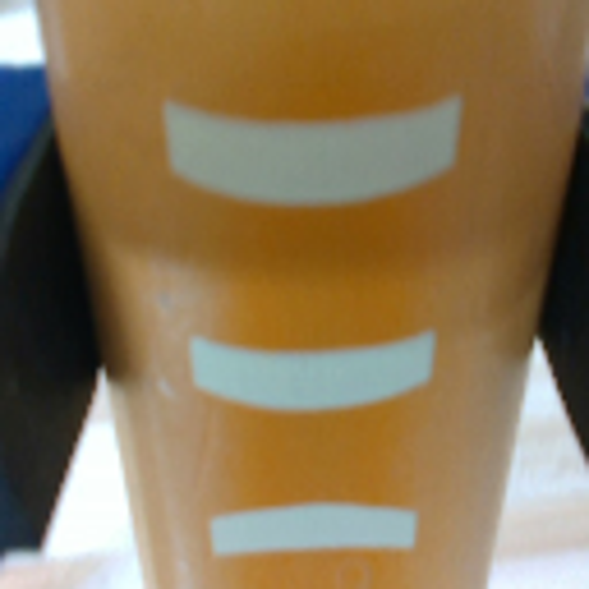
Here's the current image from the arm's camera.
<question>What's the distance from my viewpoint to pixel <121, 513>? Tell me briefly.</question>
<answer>Estimated at 300mm.</answer>
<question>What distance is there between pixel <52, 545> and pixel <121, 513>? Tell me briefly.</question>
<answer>Best guess: 45mm.</answer>
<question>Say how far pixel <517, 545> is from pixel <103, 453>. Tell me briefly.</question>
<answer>About 223mm.</answer>
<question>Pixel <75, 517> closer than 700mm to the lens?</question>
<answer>yes</answer>
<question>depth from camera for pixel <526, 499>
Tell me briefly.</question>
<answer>Around 299mm.</answer>
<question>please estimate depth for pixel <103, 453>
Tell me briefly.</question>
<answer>Approximately 285mm.</answer>
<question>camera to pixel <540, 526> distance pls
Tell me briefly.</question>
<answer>Close to 308mm.</answer>
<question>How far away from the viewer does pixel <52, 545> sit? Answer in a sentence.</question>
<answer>It's roughly 311mm from the lens.</answer>
